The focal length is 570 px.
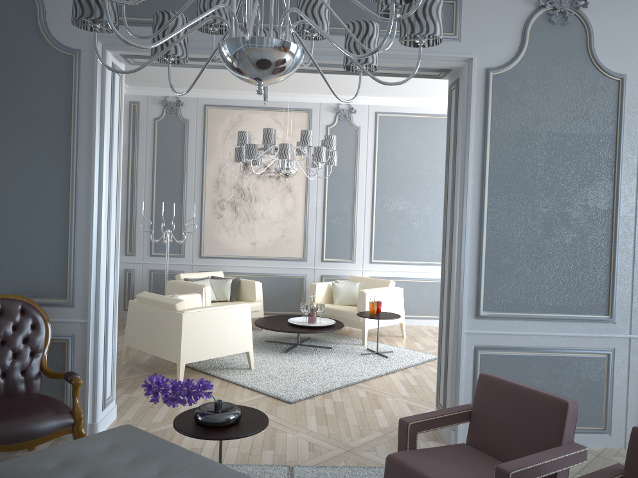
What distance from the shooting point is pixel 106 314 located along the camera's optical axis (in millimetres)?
3309

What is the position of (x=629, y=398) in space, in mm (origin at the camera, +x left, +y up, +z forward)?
(-1821, -936, 3362)

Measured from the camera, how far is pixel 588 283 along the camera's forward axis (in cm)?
332

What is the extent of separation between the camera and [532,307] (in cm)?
332

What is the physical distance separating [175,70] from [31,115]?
286 cm

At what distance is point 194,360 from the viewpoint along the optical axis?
431 cm

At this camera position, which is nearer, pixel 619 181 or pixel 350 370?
pixel 619 181

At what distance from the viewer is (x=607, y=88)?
328 cm

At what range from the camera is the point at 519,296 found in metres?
3.31

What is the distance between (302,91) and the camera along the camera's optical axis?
6.60 meters

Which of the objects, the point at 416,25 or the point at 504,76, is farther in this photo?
the point at 504,76

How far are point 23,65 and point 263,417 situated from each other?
7.61 ft

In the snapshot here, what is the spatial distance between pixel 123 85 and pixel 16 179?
822mm

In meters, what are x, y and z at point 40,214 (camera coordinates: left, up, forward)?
(1.56, 0.14, 3.18)

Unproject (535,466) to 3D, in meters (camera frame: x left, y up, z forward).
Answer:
(-0.75, -0.79, 2.00)

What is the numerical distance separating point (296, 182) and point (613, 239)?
4.12 m

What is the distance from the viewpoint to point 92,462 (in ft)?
6.92

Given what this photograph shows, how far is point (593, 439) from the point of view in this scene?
336 centimetres

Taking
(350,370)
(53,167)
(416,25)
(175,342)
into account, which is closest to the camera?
(416,25)

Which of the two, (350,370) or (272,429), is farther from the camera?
(350,370)

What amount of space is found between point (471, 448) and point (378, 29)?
68.8 inches

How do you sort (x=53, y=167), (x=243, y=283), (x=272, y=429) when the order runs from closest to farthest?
(x=53, y=167), (x=272, y=429), (x=243, y=283)

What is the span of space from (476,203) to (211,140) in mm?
4259
